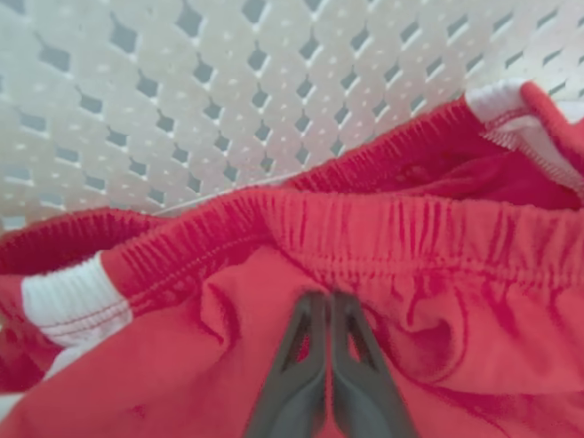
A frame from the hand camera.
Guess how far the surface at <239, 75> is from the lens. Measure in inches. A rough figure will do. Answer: 5 inches or so.
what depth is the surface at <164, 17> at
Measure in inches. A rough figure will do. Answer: Roughly 4 inches from the viewpoint.
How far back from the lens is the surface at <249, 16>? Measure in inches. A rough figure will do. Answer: Around 4 inches.
